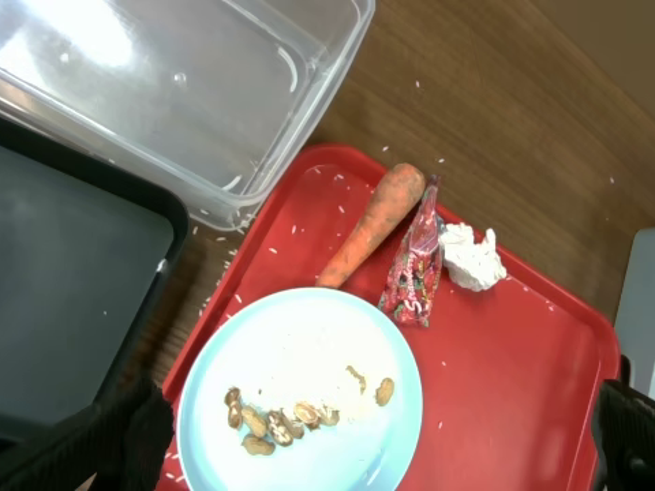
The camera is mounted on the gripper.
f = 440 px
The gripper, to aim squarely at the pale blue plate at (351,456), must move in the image down.
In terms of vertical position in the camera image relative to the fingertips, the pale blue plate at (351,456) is further down.
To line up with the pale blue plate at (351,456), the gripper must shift left.
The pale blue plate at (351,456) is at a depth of 35 cm.
